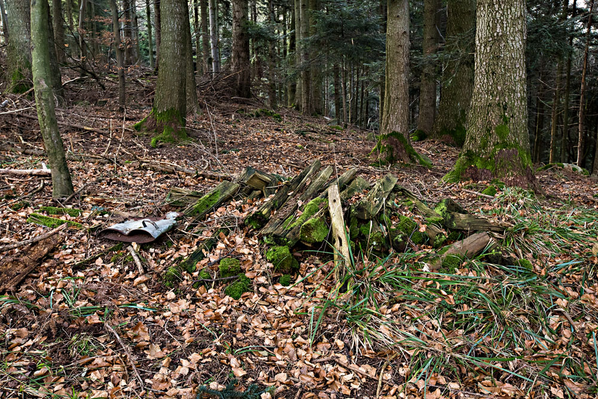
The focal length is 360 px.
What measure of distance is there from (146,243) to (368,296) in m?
2.72

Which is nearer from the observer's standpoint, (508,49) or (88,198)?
(88,198)

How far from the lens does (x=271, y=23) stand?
16172 mm

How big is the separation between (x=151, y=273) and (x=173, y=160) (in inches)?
159

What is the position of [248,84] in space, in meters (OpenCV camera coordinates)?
(-1.93, -4.39, 13.90)

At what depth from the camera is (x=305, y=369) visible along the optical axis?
3094 mm

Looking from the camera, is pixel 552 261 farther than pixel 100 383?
Yes

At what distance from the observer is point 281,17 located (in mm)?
36375

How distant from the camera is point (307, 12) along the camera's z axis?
14.9 m

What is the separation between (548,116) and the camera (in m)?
22.9

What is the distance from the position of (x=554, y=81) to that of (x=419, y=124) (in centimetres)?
825

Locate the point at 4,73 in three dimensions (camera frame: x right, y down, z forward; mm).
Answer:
(-7510, -3218, 9266)

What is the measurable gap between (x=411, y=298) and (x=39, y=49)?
5.38 m

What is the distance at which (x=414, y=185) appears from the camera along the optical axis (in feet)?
21.9

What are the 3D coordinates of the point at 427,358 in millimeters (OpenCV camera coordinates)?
(1113, 1374, 3139)

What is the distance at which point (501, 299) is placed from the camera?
3.60 metres

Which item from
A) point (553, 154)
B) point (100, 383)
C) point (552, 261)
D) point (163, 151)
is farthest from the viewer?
point (553, 154)

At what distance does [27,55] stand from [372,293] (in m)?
10.3

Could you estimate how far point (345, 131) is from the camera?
13453mm

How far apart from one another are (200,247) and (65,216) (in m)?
1.97

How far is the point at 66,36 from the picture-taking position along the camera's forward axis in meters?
17.5

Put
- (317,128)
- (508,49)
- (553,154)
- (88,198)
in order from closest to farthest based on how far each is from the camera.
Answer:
(88,198) → (508,49) → (317,128) → (553,154)

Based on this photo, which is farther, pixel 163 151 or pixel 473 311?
pixel 163 151
